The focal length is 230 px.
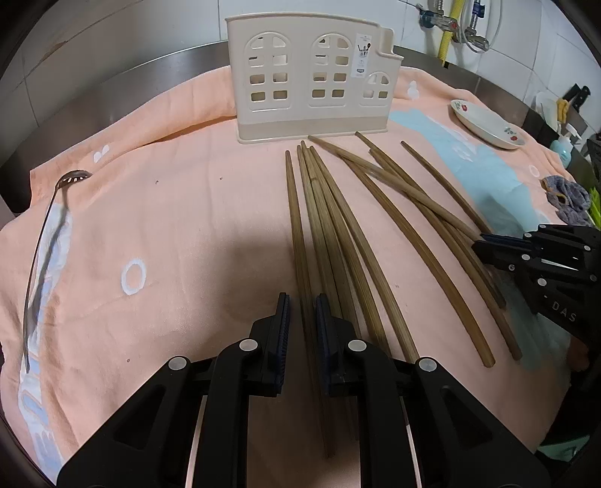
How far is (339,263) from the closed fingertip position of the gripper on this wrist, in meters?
0.034

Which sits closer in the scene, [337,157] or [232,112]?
[337,157]

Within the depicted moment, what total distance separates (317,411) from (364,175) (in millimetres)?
183

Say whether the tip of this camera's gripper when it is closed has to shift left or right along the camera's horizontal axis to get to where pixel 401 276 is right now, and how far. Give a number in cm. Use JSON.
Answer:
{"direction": "right", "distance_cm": 6.4}

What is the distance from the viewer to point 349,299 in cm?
12.8

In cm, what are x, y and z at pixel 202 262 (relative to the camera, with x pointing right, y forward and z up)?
(-6.4, 14.0, -1.3)

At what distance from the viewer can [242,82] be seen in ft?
0.580

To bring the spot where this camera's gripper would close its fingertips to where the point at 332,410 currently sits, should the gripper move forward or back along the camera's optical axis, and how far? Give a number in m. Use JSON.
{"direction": "back", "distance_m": 0.039}

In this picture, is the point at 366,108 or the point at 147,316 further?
the point at 366,108

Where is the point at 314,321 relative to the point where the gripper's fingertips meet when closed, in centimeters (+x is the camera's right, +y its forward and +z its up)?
(0.7, -1.2, -0.7)

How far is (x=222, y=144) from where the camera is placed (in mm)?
228

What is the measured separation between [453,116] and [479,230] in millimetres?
324

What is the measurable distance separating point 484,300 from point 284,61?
261mm

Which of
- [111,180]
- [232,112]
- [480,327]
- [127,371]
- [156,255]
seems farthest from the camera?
[232,112]

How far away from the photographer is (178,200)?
0.173m

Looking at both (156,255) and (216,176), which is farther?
(216,176)

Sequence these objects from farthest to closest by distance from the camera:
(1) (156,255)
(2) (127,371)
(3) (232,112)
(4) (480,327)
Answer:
(3) (232,112) > (1) (156,255) > (4) (480,327) > (2) (127,371)

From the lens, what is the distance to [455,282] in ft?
0.443

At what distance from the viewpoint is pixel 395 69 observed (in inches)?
7.63

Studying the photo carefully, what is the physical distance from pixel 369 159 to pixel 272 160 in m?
0.097

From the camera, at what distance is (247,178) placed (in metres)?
0.191

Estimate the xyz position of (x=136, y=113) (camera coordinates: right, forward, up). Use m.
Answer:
(-0.220, 0.211, 0.172)

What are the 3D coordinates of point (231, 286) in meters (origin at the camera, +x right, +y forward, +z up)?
(-0.042, 0.131, -0.026)

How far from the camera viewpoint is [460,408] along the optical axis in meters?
0.042

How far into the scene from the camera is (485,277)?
0.133 meters

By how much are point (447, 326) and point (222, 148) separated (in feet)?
0.834

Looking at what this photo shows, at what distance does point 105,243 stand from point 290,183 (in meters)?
0.170
